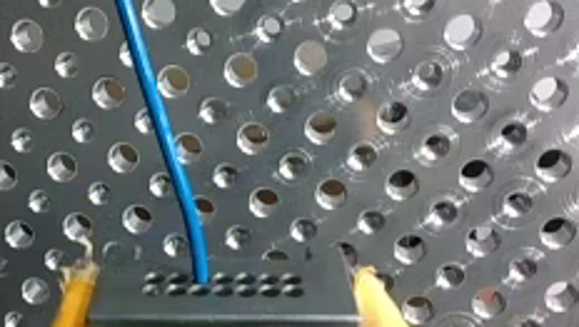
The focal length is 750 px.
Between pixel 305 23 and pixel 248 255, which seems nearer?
pixel 305 23

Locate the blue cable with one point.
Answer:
[145,88]

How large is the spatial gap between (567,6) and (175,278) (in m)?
0.138

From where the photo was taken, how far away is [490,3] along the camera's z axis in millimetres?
206

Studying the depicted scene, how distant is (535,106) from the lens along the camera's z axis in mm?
213

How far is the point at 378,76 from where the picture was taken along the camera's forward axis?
213mm

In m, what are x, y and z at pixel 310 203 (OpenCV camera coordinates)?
(0.006, 0.012, 0.225)

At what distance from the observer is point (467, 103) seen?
0.702ft

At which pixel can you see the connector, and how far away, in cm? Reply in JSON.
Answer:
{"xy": [223, 315], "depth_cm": 10.9}

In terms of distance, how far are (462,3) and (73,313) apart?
136 mm

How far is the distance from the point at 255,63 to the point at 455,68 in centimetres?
5.4

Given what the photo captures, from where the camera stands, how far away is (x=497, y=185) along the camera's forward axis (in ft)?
0.722

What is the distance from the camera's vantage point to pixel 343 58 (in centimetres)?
21.2

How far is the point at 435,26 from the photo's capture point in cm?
20.8

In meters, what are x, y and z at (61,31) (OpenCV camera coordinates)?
(-0.066, -0.038, 0.214)

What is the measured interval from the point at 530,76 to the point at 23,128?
14.6 centimetres

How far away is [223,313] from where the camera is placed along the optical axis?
11.0 centimetres
